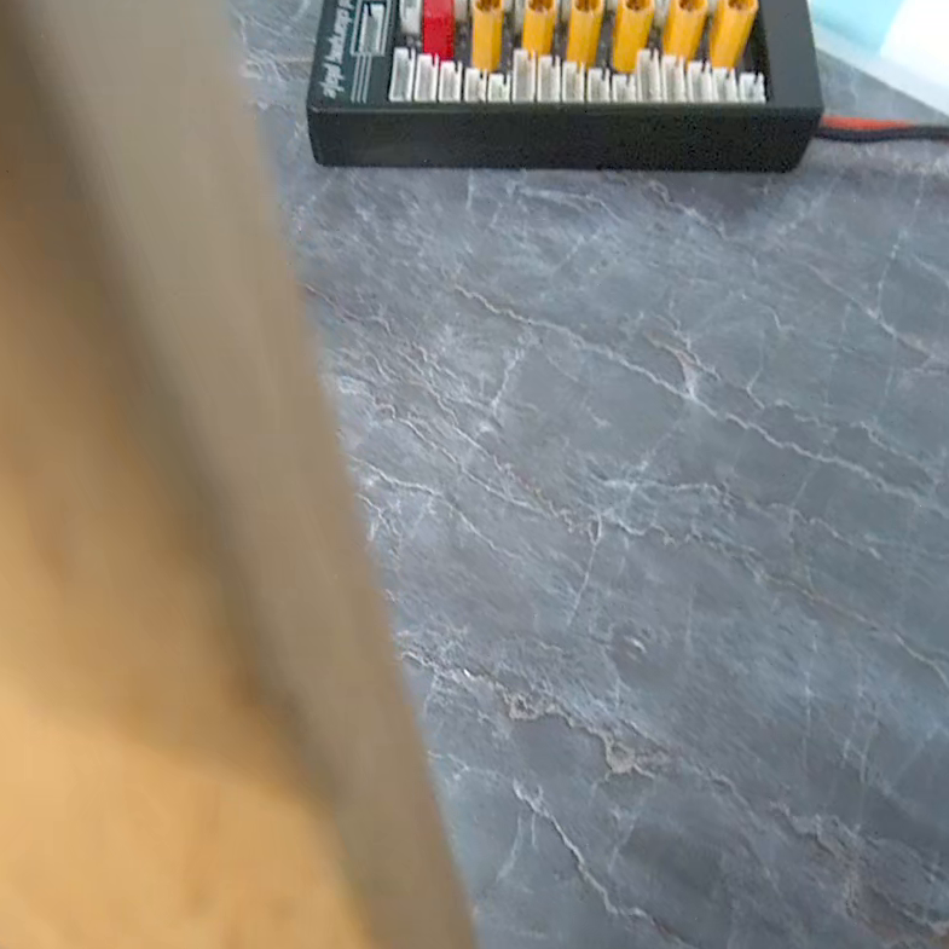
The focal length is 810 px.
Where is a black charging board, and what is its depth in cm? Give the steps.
Location: (368, 126)
Endpoints: (313, 59), (816, 59)
Size in pixels = 816 − 313 = 503 px
True size ≈ 15.3 cm
Distance from the camera = focal length × true size ÷ size in pixels = 810 × 15.3 ÷ 503 = 24.6 cm
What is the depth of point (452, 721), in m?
0.194
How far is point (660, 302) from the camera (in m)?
0.241
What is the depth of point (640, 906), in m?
0.175
